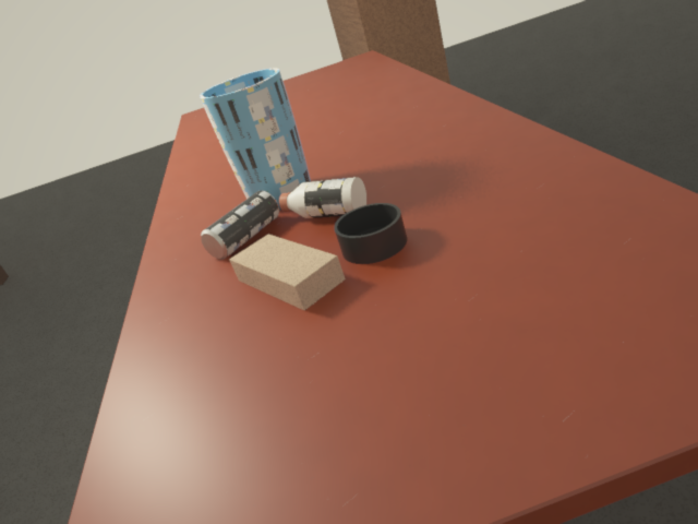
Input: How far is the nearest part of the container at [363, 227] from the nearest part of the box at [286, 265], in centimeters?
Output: around 3.2 centimetres
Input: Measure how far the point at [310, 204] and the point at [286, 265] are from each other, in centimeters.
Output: around 17.7 centimetres
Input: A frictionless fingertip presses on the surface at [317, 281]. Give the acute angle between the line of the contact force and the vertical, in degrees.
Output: around 90 deg
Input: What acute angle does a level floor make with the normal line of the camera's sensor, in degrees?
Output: around 30 deg
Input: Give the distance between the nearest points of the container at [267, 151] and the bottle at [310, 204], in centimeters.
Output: around 3.2 centimetres
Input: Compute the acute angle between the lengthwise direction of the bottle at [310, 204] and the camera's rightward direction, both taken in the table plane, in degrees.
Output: around 22 deg
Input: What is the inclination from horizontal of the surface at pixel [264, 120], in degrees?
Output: around 88 deg
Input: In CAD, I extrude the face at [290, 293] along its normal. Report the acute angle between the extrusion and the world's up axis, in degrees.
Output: around 90 deg
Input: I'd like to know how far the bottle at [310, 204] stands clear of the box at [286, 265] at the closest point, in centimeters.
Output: around 8.6 centimetres
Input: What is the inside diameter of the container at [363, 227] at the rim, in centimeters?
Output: around 8.3 centimetres
